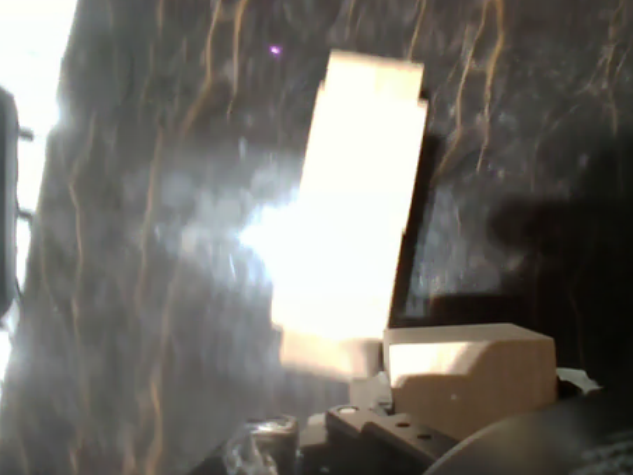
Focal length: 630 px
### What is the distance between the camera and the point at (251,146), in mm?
371 mm

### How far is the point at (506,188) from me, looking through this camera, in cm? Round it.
36 cm

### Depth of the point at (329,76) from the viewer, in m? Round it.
0.32 m

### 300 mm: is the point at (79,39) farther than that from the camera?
Yes

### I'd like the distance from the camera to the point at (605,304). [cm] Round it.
35 cm

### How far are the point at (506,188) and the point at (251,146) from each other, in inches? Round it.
6 in

